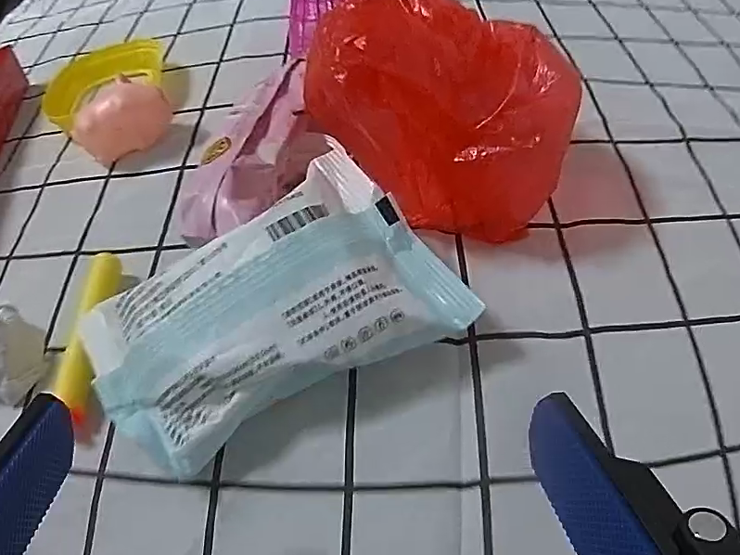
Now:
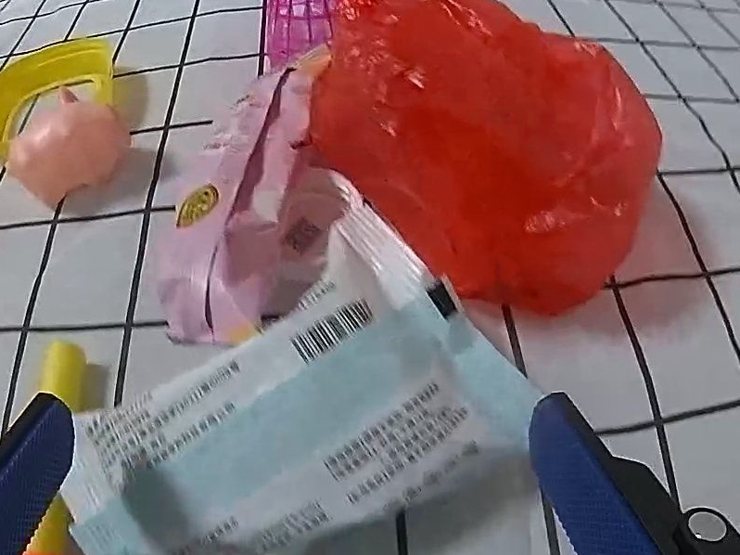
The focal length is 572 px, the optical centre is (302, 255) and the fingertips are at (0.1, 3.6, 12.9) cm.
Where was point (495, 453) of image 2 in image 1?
[420, 323]
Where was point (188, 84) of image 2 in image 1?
[224, 76]
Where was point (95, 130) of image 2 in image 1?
[146, 109]
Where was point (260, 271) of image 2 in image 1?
[258, 197]
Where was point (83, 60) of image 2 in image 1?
[139, 57]
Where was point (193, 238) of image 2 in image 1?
[207, 171]
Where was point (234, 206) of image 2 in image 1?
[241, 150]
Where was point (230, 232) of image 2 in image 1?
[236, 167]
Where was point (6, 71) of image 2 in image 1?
[73, 66]
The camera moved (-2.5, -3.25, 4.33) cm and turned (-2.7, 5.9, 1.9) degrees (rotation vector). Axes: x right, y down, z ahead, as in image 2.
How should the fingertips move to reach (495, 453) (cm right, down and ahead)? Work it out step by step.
In image 1: (420, 323)
Lens distortion: too large to triangulate
Estimated depth: about 11.4 cm
Right of the camera: about 4.2 cm
Down from the camera: about 4.3 cm
From the fingertips = (right, down, depth) - fingertips = (4.2, 4.3, 11.4) - (0.1, 3.6, 12.9) = (4.1, 0.7, -1.5) cm
Would closing now pinch that exact spot? maybe
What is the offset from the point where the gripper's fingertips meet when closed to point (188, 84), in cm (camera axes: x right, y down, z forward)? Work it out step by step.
In image 1: (224, 76)
Lens distortion: small
Corrected for the turn = (224, 76) rotated by (2.7, -5.9, -1.9) degrees = (155, 46)
Disparity in y = 46 - 84 = -38 px
Pixels from centre = 46 - 255 = -209 px
Depth = (focal length * move down - pixels from centre * move ahead) / disparity = (572 * (-3.25) - (-209) * 4.33) / (-38) = (-1859 - (-904.97)) / (-38) = -954.03 / (-38) = 25.1 cm
Right of the camera: about -5.2 cm
Down from the camera: about -7.8 cm
From the fingertips = (right, down, depth) - fingertips = (-5.2, -7.8, 25.1) - (0.1, 3.6, 12.9) = (-5.3, -11.4, 12.2) cm
Would closing now pinch that exact spot? no
